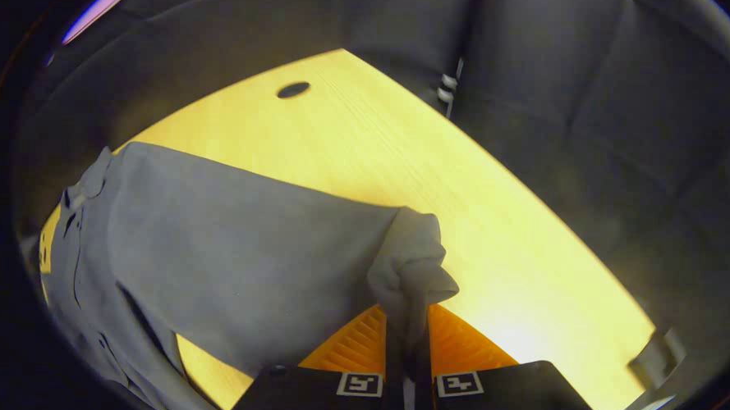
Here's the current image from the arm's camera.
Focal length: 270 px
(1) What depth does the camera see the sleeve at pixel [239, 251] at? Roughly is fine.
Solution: 181 mm
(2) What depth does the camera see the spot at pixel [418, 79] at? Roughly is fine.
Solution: 526 mm
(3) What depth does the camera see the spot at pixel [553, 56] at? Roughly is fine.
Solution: 290 mm
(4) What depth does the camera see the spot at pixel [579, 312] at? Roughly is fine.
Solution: 127 mm
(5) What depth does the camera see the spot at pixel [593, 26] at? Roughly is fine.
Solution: 193 mm
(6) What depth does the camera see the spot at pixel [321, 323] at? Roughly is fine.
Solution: 145 mm
